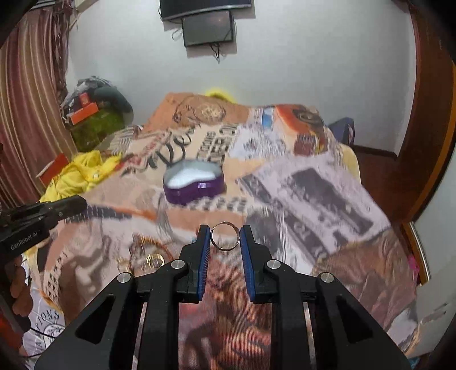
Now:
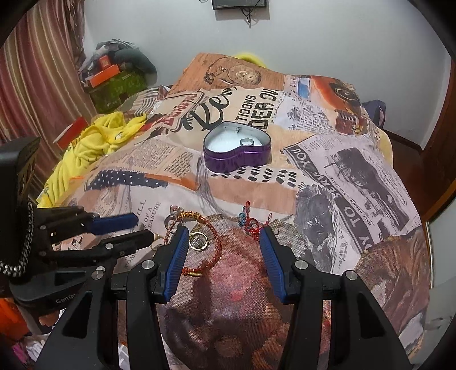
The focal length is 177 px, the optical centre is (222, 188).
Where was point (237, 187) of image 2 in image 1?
[191, 216]
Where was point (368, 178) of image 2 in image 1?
[324, 193]
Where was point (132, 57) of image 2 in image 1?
[110, 96]
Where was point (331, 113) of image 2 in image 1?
[290, 138]
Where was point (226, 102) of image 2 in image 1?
[188, 141]
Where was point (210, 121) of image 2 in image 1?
[173, 160]
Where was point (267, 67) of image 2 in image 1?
[235, 100]
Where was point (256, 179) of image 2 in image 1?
[208, 208]
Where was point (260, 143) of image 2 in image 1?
[214, 177]
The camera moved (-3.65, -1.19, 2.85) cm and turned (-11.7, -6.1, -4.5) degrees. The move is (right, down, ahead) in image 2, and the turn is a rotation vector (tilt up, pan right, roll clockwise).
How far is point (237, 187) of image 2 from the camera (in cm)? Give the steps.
Same point in image 1: (191, 216)
Lens distortion: small
Corrected for the turn = (191, 216) rotated by (11.7, 6.1, 4.5) degrees = (210, 178)
Parallax in x = 210 - 237 = -27 px
Pixels from centre = 210 - 222 = -12 px
Depth = (focal length · move right - pixels from centre · move ahead) / parallax = (177 · (-3.65) - (-12) · 2.85) / (-27) = (-646.05 - (-34.2)) / (-27) = -611.85 / (-27) = 22.7 cm
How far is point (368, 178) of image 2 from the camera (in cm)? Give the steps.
Same point in image 1: (324, 193)
Lens distortion: too large to triangulate
Estimated depth ≈ 20.9 cm
